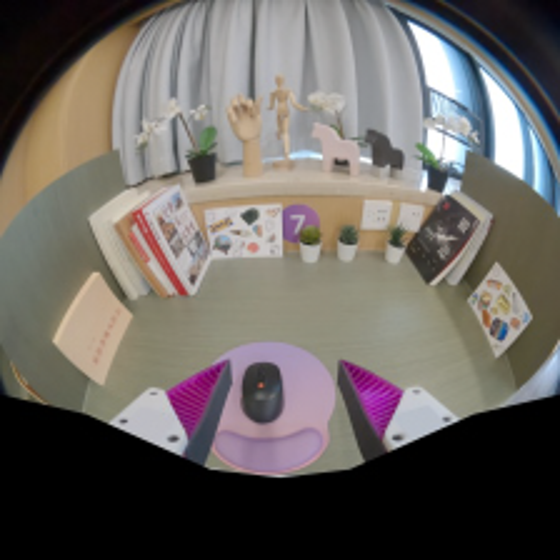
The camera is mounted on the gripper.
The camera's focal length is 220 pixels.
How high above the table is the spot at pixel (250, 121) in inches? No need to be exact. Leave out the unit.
15
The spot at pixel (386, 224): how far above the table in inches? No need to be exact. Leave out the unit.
4
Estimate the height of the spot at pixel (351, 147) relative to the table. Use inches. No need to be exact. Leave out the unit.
12
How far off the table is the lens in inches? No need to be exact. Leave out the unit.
14
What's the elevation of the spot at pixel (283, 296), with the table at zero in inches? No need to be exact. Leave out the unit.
0
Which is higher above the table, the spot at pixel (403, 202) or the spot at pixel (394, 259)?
spot at pixel (403, 202)
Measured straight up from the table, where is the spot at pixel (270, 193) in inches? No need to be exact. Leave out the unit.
7
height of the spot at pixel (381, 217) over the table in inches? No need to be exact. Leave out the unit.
5
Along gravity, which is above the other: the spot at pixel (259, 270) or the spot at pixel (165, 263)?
spot at pixel (165, 263)
